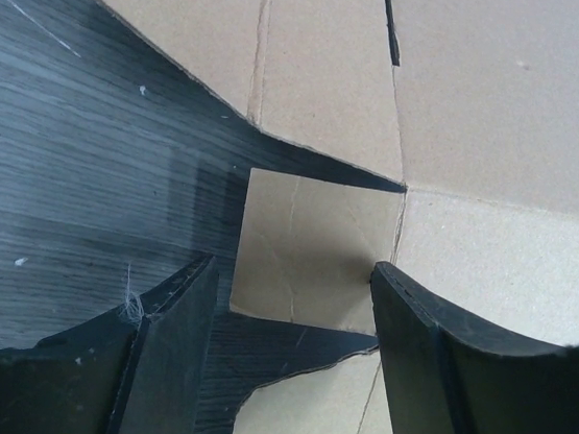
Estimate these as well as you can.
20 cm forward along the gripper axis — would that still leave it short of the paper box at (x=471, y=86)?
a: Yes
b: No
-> b: No
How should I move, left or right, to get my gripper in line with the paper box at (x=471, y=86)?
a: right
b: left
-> a: right
